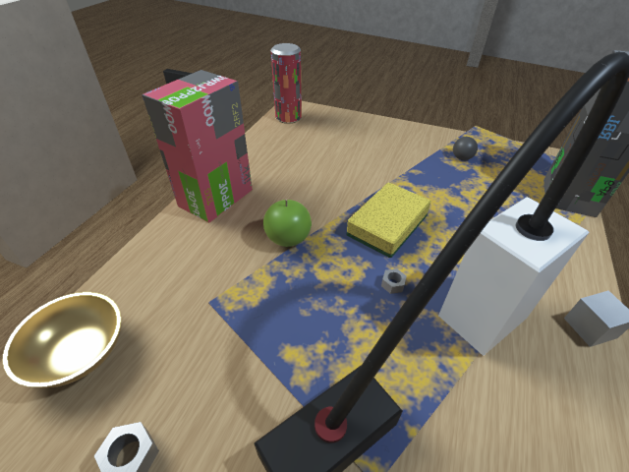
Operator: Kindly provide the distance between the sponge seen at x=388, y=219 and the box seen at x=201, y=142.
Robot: 10.0 inches
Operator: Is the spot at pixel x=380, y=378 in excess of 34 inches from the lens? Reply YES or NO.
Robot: NO
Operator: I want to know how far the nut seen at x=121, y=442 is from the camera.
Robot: 12.4 inches
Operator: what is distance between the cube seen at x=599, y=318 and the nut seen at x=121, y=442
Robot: 18.3 inches
